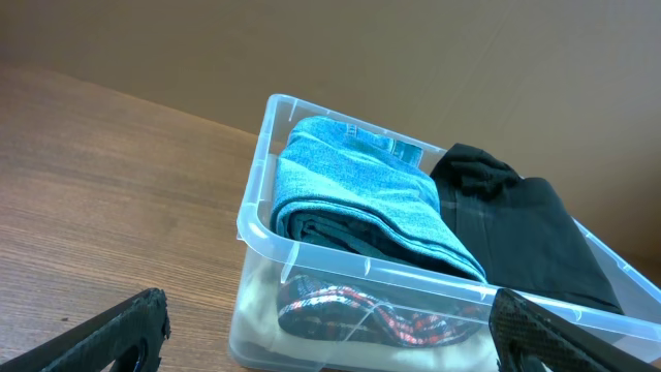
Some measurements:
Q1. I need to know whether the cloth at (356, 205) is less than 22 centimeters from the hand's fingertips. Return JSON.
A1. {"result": true}

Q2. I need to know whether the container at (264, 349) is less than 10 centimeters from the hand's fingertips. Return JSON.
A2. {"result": false}

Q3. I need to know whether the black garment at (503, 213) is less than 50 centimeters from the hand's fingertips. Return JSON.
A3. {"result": true}

